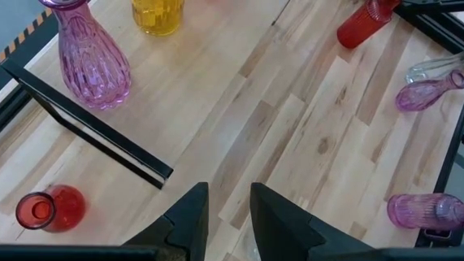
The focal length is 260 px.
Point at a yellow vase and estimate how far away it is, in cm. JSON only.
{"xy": [157, 13], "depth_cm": 30.3}
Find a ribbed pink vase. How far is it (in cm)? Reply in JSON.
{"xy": [92, 58], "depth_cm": 23.4}
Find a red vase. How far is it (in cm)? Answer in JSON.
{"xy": [50, 210], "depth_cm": 31.3}
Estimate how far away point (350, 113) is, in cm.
53.9
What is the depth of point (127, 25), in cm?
32.6
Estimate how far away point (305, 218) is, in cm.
7.4
